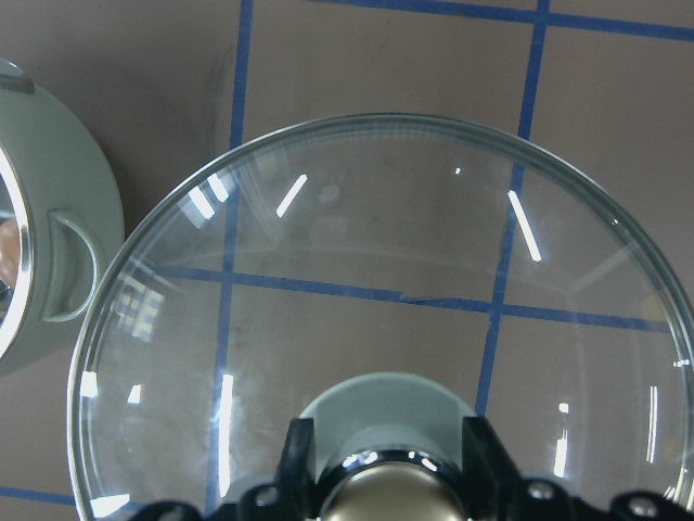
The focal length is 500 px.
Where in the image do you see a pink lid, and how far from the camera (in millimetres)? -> Not in frame
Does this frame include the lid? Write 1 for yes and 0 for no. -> 1
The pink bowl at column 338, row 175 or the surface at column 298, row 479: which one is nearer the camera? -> Can't see any pink bowl
